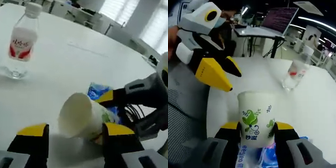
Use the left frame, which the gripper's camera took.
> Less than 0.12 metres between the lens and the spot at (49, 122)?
No
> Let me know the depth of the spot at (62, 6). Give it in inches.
107.2 inches
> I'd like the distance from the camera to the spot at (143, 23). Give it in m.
2.776 metres
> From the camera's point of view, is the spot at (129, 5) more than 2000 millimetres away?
Yes
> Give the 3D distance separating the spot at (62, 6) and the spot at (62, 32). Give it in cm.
270.6 centimetres
